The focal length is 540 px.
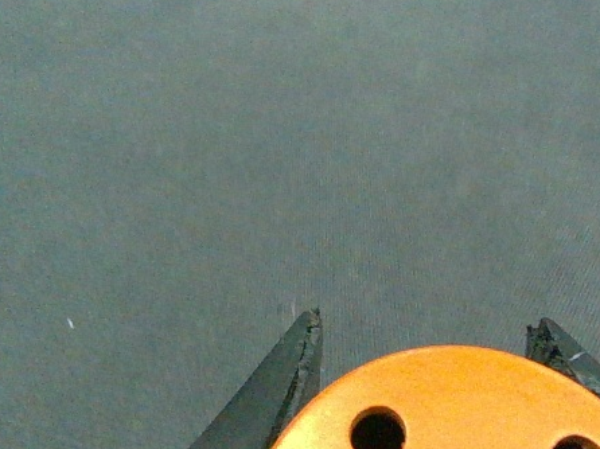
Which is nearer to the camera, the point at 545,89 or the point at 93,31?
the point at 545,89

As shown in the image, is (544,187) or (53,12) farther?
(53,12)

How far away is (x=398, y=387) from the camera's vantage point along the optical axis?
0.067 metres

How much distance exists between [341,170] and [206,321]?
10.2cm

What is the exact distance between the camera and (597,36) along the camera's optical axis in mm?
328

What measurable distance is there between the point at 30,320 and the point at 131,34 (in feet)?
0.765

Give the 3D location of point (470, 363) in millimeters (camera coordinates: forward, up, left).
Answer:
(68, -18, -22)

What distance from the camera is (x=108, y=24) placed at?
407 millimetres

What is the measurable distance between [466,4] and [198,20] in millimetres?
195

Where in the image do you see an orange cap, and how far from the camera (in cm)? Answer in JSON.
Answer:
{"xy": [475, 436], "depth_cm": 6.1}

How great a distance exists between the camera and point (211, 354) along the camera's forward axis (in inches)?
8.62

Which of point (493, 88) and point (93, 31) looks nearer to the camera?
point (493, 88)

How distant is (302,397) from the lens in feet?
0.320

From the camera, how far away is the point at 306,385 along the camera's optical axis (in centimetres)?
9.2

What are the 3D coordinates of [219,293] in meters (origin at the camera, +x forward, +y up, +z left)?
(0.237, -0.030, 0.034)

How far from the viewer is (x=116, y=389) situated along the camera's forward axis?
0.215 meters

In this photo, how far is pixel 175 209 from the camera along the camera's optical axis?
0.895 feet

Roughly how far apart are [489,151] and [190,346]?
0.174m
